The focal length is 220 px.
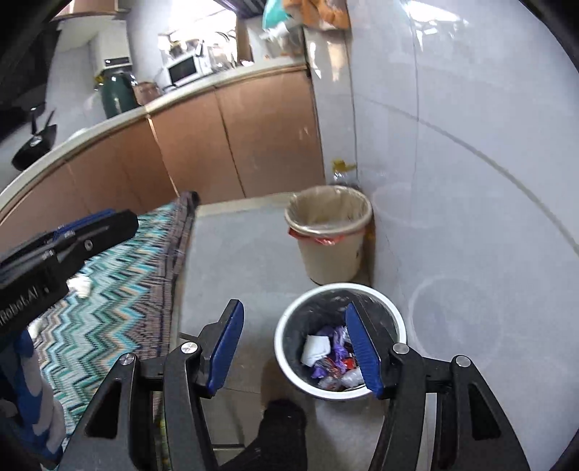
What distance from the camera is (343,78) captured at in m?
0.64

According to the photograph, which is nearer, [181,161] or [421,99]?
[421,99]

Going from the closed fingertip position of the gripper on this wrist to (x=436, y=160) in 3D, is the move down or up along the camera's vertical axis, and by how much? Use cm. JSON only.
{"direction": "up", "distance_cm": 14.0}

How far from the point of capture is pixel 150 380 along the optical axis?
0.186 feet

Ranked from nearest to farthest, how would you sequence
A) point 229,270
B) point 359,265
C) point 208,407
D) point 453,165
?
point 453,165 < point 208,407 < point 359,265 < point 229,270

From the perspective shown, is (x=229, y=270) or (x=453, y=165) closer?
(x=453, y=165)

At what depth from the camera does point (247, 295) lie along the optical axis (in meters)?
0.83

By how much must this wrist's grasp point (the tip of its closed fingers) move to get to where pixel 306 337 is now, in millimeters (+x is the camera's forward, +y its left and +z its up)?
(376, -27, -180)

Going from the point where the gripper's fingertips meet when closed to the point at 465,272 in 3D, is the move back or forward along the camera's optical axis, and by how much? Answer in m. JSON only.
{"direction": "forward", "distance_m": 0.050}

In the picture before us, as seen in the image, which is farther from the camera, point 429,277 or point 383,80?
point 383,80

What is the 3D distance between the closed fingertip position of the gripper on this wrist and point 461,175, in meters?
0.20

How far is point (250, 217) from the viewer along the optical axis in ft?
4.08

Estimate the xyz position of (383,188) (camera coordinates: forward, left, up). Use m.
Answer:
(0.504, -0.216, 0.143)

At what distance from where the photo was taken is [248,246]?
41.54 inches

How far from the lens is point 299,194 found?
0.77 metres

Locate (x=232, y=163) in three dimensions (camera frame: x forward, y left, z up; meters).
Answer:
(1.095, 0.332, 0.444)

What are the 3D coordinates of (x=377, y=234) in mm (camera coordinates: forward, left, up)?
(629, -242, 36)

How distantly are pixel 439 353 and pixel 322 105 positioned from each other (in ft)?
2.78

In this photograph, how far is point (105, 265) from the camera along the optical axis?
328 millimetres

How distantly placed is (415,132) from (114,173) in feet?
3.71

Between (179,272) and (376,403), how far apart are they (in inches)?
22.74

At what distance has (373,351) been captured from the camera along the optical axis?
0.249 ft

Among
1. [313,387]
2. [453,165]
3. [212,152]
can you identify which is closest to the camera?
[453,165]

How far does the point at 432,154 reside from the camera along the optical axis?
0.732 feet

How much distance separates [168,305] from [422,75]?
429mm

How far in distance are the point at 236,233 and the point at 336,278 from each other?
2.033 ft

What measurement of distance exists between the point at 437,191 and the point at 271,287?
0.71m
